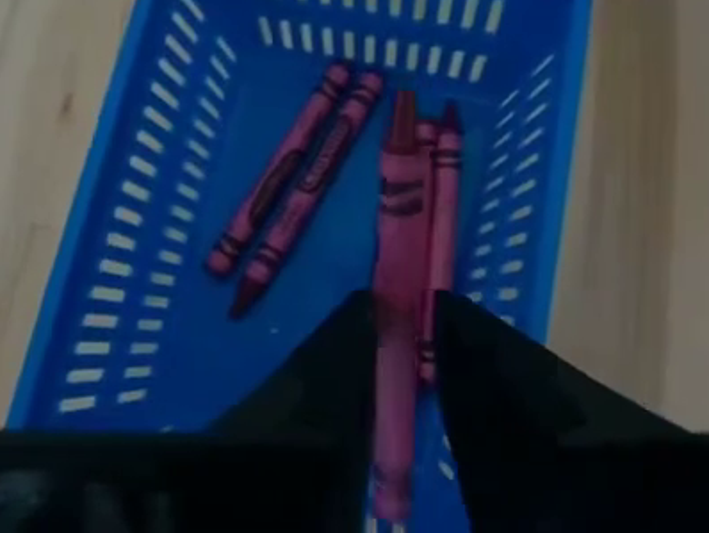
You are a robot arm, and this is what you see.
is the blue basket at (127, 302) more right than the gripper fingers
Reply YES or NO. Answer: NO
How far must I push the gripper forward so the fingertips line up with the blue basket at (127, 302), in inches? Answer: 1.7 inches
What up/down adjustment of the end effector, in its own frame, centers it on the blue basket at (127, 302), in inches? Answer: down: 0.8 inches
